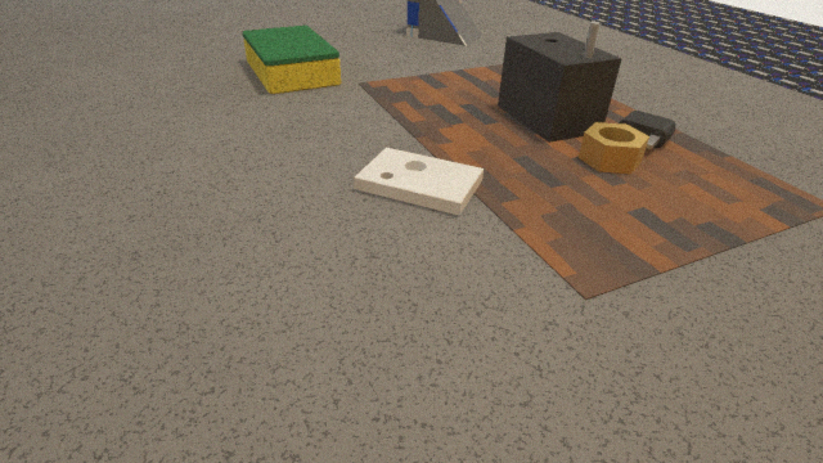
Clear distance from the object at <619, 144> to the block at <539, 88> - 18 mm
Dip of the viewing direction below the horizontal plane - 36 degrees
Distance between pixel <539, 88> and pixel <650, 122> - 88 mm
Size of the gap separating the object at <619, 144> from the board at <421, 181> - 82 mm
